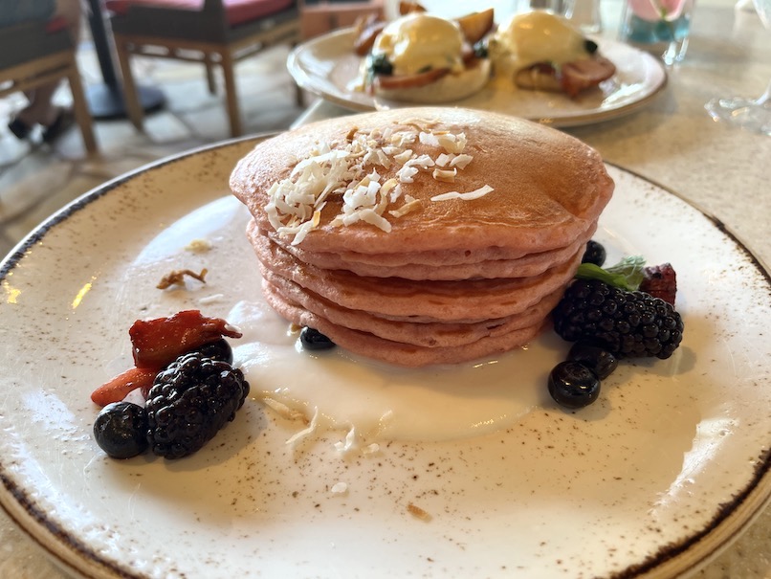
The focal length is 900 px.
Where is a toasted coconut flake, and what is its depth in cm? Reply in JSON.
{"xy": [464, 195], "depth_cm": 27.2}
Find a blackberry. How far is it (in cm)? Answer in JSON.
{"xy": [618, 320], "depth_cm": 28.1}
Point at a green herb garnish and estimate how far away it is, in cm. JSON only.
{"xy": [616, 273], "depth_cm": 30.6}
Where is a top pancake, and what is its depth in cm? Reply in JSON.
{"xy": [500, 162], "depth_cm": 28.8}
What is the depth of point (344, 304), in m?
0.279
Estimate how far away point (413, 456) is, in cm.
25.8
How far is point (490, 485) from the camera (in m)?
0.249
